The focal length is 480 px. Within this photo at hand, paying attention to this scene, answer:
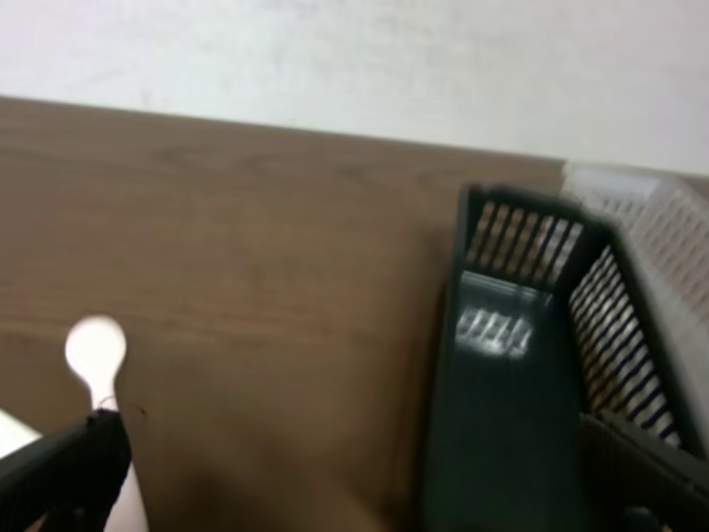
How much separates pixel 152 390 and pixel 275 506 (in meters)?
0.100

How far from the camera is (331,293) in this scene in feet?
1.257

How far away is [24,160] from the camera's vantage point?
0.433 metres

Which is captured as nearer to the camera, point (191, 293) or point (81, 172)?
point (191, 293)

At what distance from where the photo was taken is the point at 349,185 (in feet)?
1.710

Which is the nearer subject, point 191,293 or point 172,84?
point 191,293

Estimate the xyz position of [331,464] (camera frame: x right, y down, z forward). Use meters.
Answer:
(-0.013, 0.113, 0.272)

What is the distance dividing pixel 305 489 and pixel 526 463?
0.454 ft

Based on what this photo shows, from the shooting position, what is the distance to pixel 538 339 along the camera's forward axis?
0.387 meters

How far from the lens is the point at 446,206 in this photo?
53.0 centimetres

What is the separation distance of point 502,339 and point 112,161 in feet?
1.295

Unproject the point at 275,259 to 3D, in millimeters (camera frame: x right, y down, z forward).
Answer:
(-66, -6, 401)

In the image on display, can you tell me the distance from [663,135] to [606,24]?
21.5cm

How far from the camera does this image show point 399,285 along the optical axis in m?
0.407

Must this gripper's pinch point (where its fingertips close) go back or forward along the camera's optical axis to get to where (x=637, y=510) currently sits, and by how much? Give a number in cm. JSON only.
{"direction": "back", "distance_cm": 1.9}

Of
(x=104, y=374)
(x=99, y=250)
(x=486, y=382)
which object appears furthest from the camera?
(x=99, y=250)

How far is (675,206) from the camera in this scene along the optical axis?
45.3 cm

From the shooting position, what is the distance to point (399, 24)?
0.533 meters

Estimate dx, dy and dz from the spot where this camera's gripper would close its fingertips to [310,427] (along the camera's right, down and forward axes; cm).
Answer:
(-2.4, 6.3, 19.2)

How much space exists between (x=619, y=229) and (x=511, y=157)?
338mm

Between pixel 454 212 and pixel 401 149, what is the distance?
0.459 feet

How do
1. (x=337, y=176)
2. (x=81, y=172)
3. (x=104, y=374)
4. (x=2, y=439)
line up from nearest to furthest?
1. (x=2, y=439)
2. (x=104, y=374)
3. (x=81, y=172)
4. (x=337, y=176)

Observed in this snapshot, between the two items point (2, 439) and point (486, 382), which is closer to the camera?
point (2, 439)

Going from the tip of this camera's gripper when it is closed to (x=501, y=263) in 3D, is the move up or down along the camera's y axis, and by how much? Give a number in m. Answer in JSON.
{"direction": "up", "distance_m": 0.036}

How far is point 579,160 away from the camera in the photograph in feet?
2.293

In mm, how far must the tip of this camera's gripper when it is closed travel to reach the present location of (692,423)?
227

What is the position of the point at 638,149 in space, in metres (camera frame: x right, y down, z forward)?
(0.415, -0.170, 0.705)
